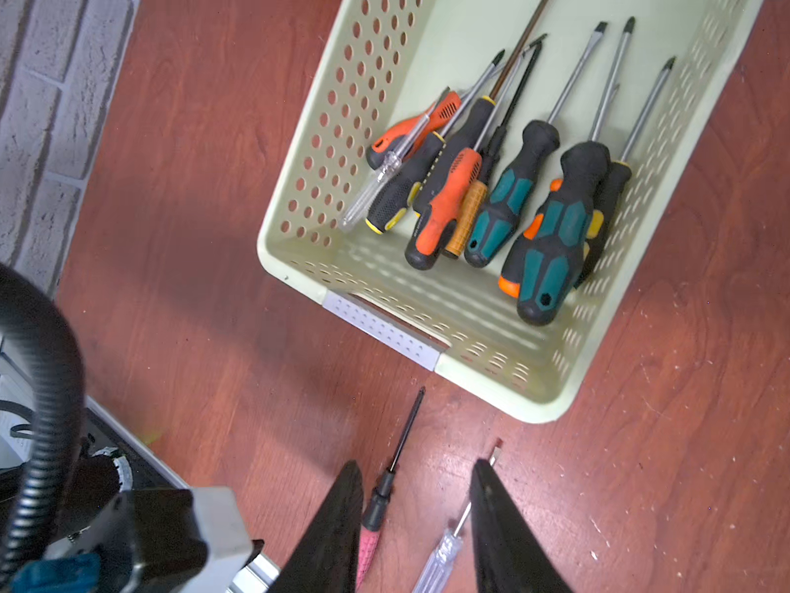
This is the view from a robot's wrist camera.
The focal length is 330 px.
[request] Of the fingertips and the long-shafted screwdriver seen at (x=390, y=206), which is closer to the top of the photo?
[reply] the long-shafted screwdriver seen at (x=390, y=206)
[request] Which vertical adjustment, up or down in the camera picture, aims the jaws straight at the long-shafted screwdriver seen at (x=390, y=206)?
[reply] up
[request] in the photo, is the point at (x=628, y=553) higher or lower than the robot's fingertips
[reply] lower
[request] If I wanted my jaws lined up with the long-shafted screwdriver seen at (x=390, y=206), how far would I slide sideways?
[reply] left 2.8 centimetres
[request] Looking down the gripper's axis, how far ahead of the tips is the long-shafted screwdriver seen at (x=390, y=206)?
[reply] 20.1 centimetres
